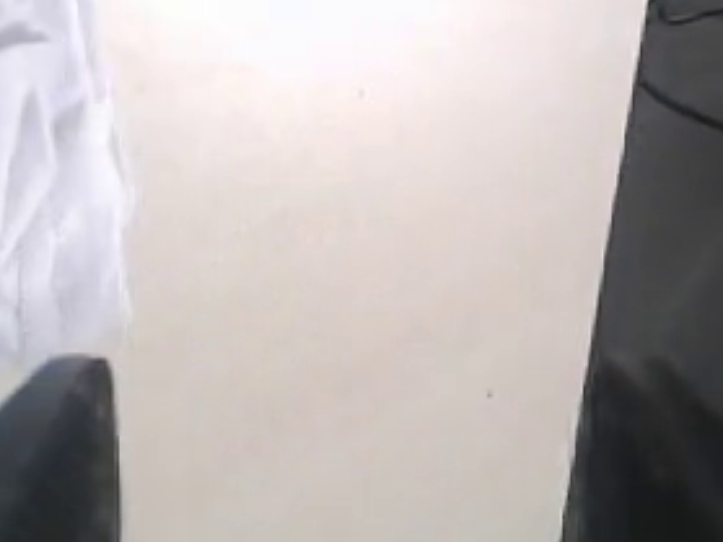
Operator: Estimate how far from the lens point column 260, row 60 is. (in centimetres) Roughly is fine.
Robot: Maybe 28 centimetres.
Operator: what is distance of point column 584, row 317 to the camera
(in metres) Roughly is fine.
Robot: Close to 0.47 metres.
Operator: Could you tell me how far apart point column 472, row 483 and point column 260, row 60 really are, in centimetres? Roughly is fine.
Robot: Somewhere around 21 centimetres.
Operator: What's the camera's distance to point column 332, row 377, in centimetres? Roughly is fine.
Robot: 34 centimetres or so.
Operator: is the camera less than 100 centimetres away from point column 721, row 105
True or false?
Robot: false
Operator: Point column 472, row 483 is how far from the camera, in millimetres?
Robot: Roughly 437 millimetres.
